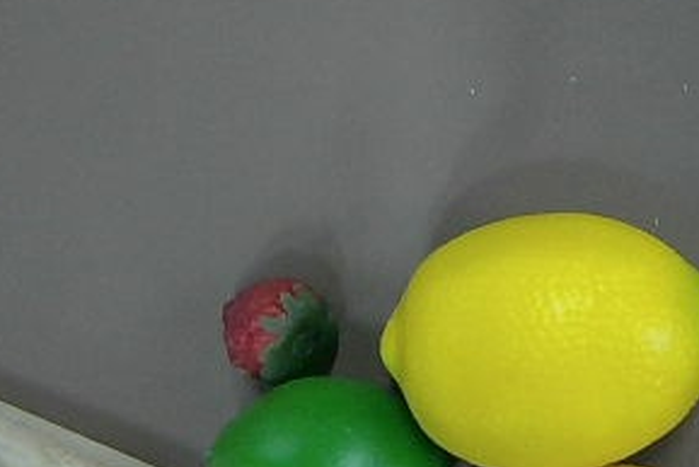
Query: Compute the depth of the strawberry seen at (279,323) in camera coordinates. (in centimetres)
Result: The camera is 32.5cm from the strawberry seen at (279,323).
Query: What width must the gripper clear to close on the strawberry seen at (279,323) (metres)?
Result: roughly 0.032m
